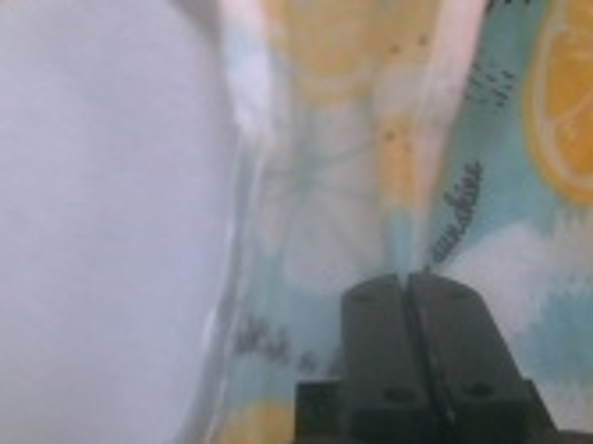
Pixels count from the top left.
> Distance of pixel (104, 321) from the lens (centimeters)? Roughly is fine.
12 cm
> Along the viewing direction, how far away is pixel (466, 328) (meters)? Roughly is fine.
0.09 m
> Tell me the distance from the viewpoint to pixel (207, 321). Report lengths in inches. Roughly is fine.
4 in
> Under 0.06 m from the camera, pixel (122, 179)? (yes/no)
no
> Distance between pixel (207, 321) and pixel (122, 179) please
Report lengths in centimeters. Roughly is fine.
4 cm
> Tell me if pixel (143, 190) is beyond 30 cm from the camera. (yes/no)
no
